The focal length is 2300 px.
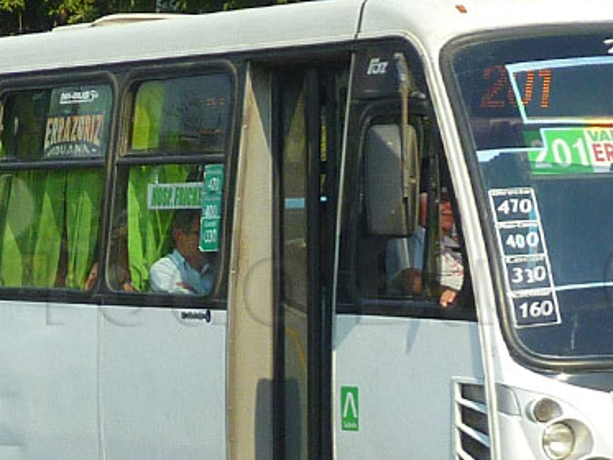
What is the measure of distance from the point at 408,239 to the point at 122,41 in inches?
93.5

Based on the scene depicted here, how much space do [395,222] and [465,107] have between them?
0.46m

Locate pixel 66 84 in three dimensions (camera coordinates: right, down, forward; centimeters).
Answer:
(-107, -65, 1031)

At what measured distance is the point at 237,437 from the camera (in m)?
8.92

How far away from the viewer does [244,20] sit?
9140 millimetres

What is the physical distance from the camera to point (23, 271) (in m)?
10.5

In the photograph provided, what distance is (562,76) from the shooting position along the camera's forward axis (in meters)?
7.92

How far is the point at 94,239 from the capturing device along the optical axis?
32.6ft

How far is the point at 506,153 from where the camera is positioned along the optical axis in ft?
25.6

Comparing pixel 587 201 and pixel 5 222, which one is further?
pixel 5 222

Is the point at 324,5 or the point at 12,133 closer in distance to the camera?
the point at 324,5

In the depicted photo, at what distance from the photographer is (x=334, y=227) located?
8581mm

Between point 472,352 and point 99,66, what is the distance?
10.1ft

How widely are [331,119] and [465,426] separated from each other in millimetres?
1600

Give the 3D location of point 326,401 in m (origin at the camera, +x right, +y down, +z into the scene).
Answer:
(0.07, 0.64, 8.62)

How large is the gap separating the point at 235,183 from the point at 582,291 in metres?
1.89

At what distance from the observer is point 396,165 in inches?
313

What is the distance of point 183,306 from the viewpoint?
9.26 m

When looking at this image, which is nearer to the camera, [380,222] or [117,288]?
[380,222]

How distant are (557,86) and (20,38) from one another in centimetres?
371

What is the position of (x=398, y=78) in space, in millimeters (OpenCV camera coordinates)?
(325, -537, 8130)
